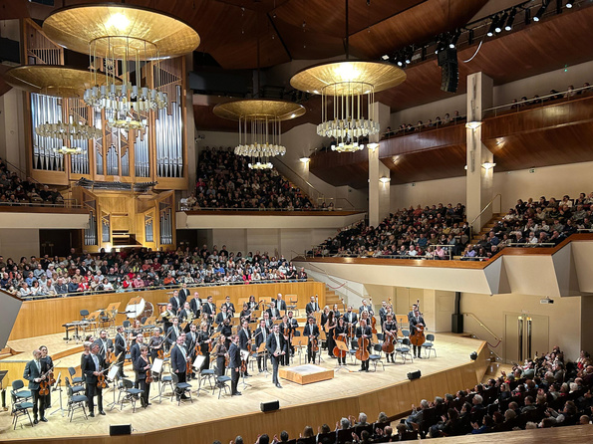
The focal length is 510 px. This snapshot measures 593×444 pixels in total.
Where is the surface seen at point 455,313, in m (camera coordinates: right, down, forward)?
(5.29, 3.03, 17.09)

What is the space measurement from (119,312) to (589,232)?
40.3 ft

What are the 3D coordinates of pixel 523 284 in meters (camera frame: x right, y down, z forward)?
(5.61, 1.54, 12.76)

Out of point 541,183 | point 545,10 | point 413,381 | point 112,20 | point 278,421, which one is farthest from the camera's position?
point 541,183

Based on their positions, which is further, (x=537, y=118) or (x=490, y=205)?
(x=490, y=205)

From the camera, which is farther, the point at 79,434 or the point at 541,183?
the point at 541,183

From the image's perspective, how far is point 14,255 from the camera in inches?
649

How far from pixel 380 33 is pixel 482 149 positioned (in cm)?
509

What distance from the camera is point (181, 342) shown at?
9376 mm

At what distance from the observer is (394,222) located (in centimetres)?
1885

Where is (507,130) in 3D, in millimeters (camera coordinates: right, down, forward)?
(6114, -2640, 14929)

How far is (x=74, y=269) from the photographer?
48.7ft

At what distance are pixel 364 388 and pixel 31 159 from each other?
12693mm

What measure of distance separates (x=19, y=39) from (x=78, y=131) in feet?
24.9

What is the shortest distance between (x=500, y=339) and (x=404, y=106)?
9401 mm

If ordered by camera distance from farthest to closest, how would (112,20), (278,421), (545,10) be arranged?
(545,10) > (278,421) > (112,20)

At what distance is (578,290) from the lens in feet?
39.5

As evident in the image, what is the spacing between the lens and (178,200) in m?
19.8

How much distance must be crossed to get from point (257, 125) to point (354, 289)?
9.32 meters

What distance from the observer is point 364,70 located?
973 centimetres

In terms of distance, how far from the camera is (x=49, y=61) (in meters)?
16.2

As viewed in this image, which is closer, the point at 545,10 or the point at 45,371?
the point at 45,371

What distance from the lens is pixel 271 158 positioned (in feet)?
76.6
